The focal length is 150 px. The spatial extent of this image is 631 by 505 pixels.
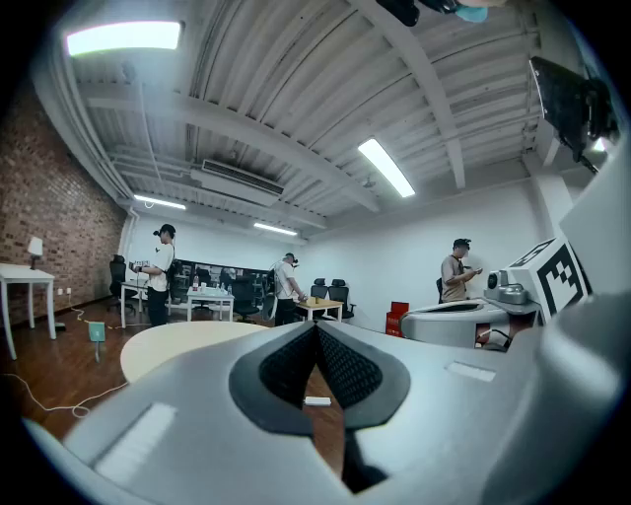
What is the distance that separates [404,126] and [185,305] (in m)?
6.065

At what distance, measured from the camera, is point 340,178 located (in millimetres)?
2320

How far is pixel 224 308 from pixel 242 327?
365.2 centimetres

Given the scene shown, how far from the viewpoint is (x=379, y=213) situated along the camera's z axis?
10.655 ft

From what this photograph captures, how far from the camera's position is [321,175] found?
2112 mm

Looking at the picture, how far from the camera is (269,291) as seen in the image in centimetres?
242.3

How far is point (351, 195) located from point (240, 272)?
4.115 metres

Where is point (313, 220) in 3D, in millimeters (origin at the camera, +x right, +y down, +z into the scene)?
(-95, -862, 4151)

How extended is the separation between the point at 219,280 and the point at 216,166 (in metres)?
3.545

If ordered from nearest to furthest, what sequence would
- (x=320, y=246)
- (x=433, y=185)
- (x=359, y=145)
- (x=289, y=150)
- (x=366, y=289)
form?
(x=359, y=145) < (x=289, y=150) < (x=433, y=185) < (x=366, y=289) < (x=320, y=246)

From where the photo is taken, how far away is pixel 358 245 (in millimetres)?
3668

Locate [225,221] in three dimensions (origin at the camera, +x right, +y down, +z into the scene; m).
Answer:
(-2.643, -0.856, 3.895)

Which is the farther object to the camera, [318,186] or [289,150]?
[318,186]

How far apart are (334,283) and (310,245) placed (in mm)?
1976

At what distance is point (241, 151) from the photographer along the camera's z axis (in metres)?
1.934

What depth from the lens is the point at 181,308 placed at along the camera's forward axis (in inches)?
123.11

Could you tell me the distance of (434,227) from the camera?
2.357 metres

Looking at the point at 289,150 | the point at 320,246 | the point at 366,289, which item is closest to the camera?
the point at 289,150

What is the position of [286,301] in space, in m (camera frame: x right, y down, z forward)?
(-0.494, 0.834, 2.361)

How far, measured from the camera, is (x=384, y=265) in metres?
3.069

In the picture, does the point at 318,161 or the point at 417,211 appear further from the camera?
the point at 417,211

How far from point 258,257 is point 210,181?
3.255 m
